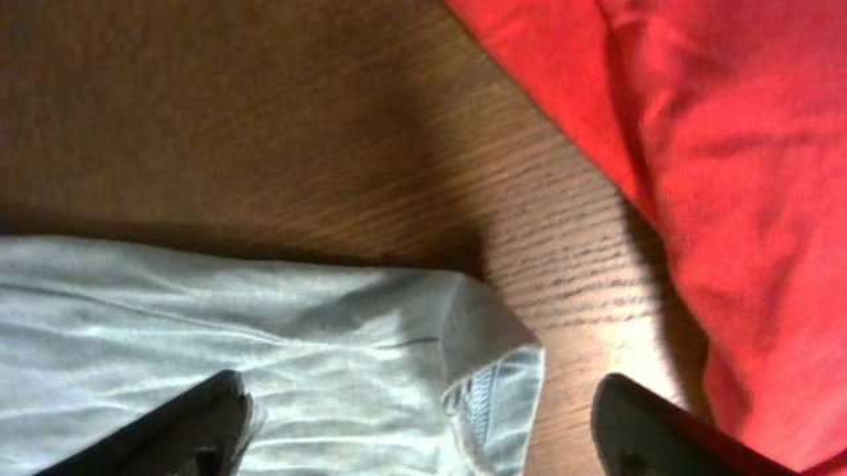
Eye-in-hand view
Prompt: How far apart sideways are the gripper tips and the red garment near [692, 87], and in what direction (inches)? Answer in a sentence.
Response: The lateral shift required before the jaws line up with the red garment near [692, 87] is 2.4in right.

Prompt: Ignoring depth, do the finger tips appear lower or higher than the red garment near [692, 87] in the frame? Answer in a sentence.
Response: In the frame, the finger tips appear lower than the red garment near [692, 87].

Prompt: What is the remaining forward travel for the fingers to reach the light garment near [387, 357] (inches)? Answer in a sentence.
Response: Ignoring sideways offset, the light garment near [387, 357] is ahead of the fingertips along the gripper's axis by 1.5in.

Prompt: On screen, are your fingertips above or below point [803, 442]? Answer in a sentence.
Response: In the frame, the fingertips are above point [803, 442].

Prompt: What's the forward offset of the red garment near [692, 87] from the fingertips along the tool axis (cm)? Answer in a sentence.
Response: The remaining forward travel before the fingers are even with the red garment near [692, 87] is 3.1cm.

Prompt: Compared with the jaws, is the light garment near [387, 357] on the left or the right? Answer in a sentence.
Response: The light garment near [387, 357] lies to the gripper's left.

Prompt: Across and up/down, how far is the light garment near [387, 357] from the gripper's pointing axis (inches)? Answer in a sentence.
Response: To center the light garment near [387, 357] on the tool axis, the gripper moves 0.4in left and 0.9in down.

